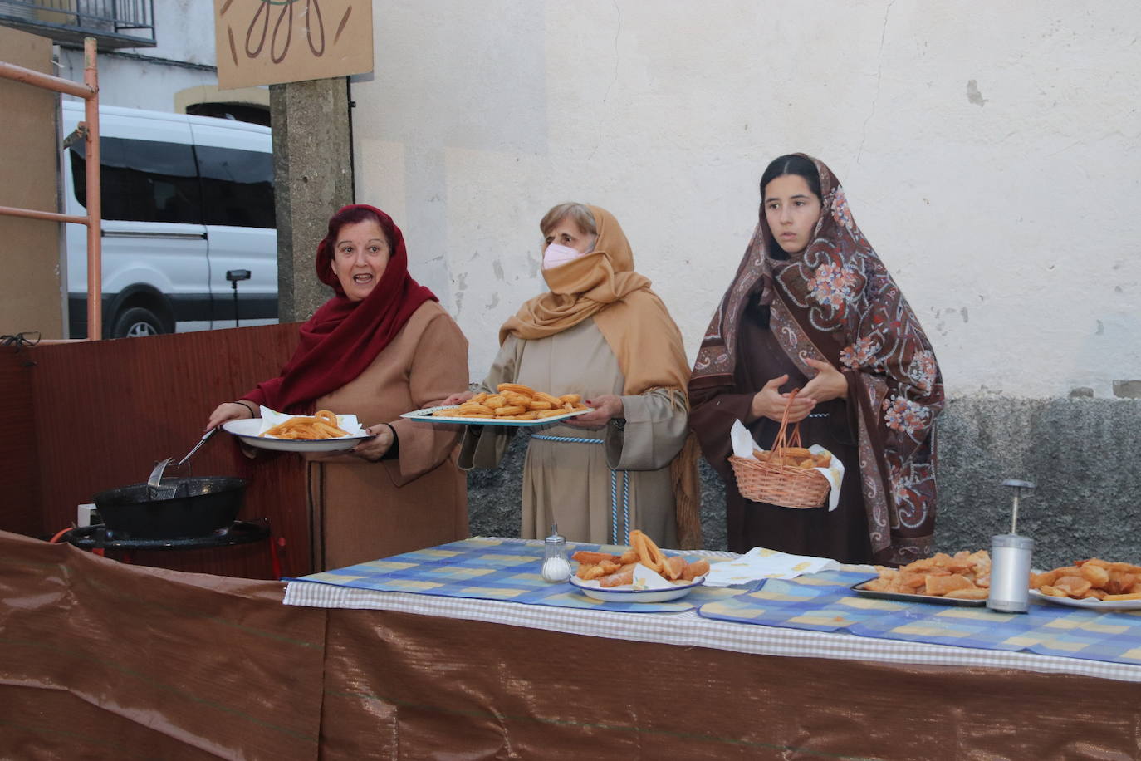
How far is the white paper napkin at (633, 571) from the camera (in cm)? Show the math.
Edges: (572, 581), (669, 581)
Real size ≈ 21.7 cm
Apparent size = 669 - 572 = 97 px
Focal length ≈ 1140 px
Depth = focal length · real size / apparent size = 1140 · 21.7 / 97 = 255.0 cm
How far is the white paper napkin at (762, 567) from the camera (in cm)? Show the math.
Edges: (704, 578), (838, 562)
Real size ≈ 33.4 cm
Apparent size = √((838 - 704)² + (578 - 562)²) = 135 px
Depth = focal length · real size / apparent size = 1140 · 33.4 / 135 = 282.0 cm
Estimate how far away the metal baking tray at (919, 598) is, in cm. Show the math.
Edges: (851, 588), (984, 606)
Real size ≈ 28.9 cm
Apparent size = √((984 - 851)² + (606 - 588)²) = 134 px
Depth = focal length · real size / apparent size = 1140 · 28.9 / 134 = 245.9 cm
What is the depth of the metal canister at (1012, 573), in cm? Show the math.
Edges: (1012, 534), (1007, 612)
Real size ≈ 16.2 cm
Apparent size = √((1012 - 1007)² + (612 - 534)²) = 78 px
Depth = focal length · real size / apparent size = 1140 · 16.2 / 78 = 236.8 cm
